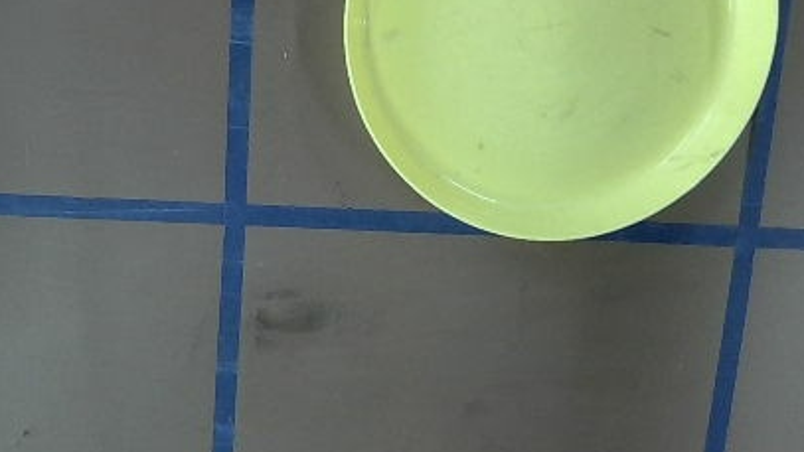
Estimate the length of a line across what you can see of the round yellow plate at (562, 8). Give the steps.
Physical size ≈ 18.5 cm
Edge pixels: (346, 16), (777, 16)
Apparent size = 777 − 346 = 431 px
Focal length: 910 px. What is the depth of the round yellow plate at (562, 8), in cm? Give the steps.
Depth = focal length × physical size ÷ apparent size = 910 × 18.5 ÷ 431 = 39.1 cm
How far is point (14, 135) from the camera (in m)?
0.403
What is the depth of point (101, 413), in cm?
42.9
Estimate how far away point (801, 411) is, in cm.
44.1
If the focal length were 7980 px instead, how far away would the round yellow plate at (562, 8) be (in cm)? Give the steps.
Depth = focal length × physical size ÷ apparent size = 7980 × 18.5 ÷ 431 = 342.5 cm
